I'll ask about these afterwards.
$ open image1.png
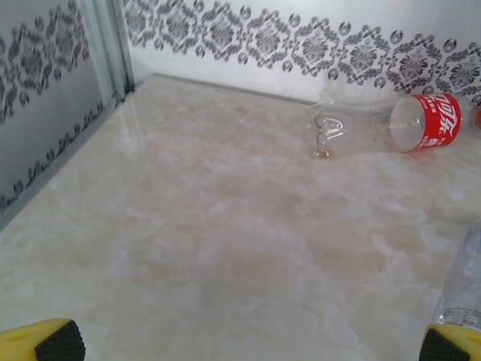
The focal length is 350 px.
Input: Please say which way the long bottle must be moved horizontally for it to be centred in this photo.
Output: Left.
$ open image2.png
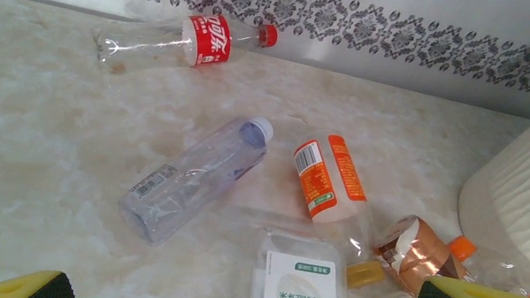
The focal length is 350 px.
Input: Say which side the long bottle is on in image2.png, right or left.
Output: Left.
